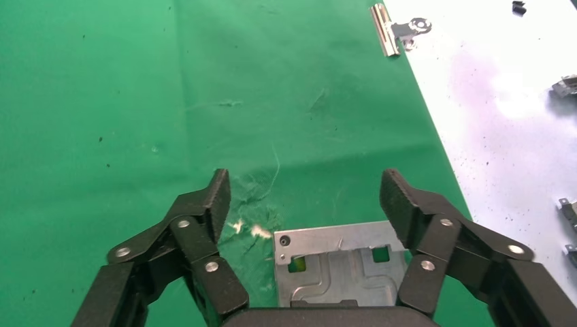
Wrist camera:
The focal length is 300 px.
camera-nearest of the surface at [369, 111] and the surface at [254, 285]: surface at [254, 285]
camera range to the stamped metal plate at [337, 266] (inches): 8.7
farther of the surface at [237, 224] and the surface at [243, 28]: surface at [243, 28]
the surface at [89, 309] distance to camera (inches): 2.9
